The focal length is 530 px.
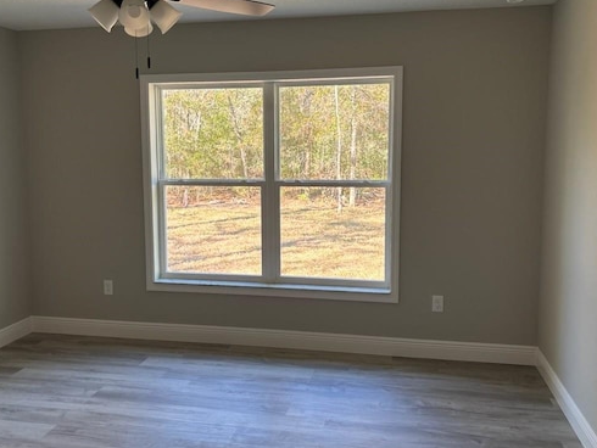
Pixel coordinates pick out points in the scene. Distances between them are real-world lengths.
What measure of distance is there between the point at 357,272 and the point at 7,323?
107 inches

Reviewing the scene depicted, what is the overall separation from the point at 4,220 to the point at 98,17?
2608 mm

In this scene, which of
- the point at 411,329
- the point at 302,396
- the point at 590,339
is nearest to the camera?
the point at 590,339

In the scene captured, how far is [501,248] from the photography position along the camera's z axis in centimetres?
361

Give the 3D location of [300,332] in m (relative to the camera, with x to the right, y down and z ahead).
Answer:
(0.01, 0.81, 3.93)

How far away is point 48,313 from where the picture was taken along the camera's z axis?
426 cm

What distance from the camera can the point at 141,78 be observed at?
3.89 m

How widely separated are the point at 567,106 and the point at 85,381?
3.38 m

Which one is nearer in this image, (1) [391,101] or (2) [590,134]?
(2) [590,134]

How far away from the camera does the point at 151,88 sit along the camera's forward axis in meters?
3.92

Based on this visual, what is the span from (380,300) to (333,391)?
82cm

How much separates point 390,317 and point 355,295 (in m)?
0.29

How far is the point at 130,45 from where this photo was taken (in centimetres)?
386

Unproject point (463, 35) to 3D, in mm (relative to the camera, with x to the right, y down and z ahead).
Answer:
(1094, -1249, 3471)

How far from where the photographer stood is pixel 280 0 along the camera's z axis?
10.5 feet

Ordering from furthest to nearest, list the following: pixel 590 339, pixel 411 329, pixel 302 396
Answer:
1. pixel 411 329
2. pixel 302 396
3. pixel 590 339

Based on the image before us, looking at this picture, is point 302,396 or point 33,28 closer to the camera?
point 302,396

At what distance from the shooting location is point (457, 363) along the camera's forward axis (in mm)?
3686

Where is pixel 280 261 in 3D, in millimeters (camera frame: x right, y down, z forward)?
(-135, 281, 3997)

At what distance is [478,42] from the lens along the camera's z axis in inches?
136

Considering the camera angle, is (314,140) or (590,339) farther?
(314,140)

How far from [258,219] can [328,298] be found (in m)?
0.79

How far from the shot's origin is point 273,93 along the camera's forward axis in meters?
3.80
